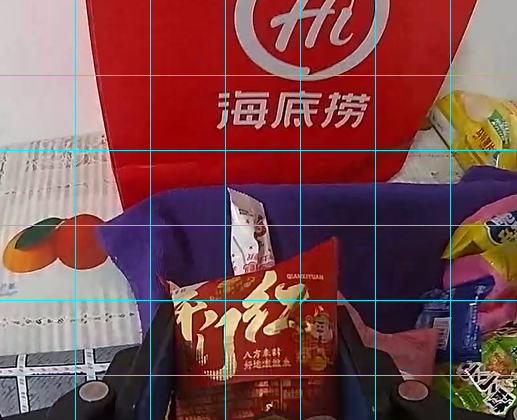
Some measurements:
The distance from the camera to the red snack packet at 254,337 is 92mm.
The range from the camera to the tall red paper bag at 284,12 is 180mm.
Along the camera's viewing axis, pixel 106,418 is 68mm out.
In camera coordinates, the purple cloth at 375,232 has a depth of 280mm.
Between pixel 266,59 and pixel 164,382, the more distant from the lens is pixel 266,59.
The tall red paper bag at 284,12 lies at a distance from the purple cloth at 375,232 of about 168mm.
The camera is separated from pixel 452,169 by 372mm.
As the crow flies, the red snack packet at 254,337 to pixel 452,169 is 351mm.
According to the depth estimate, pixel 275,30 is 189mm from the camera.
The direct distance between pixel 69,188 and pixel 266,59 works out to 189mm.
